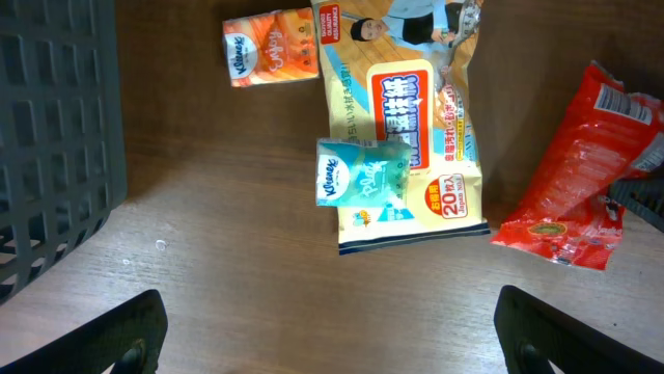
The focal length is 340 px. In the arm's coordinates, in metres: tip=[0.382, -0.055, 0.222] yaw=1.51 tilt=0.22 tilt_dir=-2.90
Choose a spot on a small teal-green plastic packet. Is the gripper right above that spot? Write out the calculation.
Small teal-green plastic packet: pixel (363, 166)
Where the gripper would land: (346, 176)
Offset right in the image ≈ 0.012 m
Offset up in the image ≈ 0.009 m
Image right, in the arm's axes = (cos(yaw), sin(yaw)) = (cos(1.51), sin(1.51)) = (0.061, 0.998)
Image up, in the arm's axes = (-sin(yaw), cos(yaw)) = (-0.998, 0.061)
Move = offset right * image right + offset up * image up = 0.012 * (0.061, 0.998) + 0.009 * (-0.998, 0.061) = (-0.008, 0.013) m
Goal = tip + move = (0.382, -0.055) + (-0.008, 0.013) = (0.374, -0.042) m
Length of the move = sqrt((-0.008)^2 + 0.013^2) = 0.015 m
Lined up (within 0.02 m)? 0.015 < 0.02, so yes
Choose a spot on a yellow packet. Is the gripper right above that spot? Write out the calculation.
Yellow packet: pixel (397, 45)
Where the gripper would land: (346, 176)
Offset right in the image ≈ 0.036 m
Offset up in the image ≈ 0.098 m
Image right, in the arm's axes = (cos(yaw), sin(yaw)) = (cos(1.51), sin(1.51)) = (0.061, 0.998)
Image up, in the arm's axes = (-sin(yaw), cos(yaw)) = (-0.998, 0.061)
Move = offset right * image right + offset up * image up = 0.036 * (0.061, 0.998) + 0.098 * (-0.998, 0.061) = (-0.096, 0.042) m
Goal = tip + move = (0.382, -0.055) + (-0.096, 0.042) = (0.286, -0.013) m
Length of the move = sqrt((-0.096)^2 + 0.042^2) = 0.105 m
Lined up (within 0.02 m)? 0.105 >= 0.02, so no
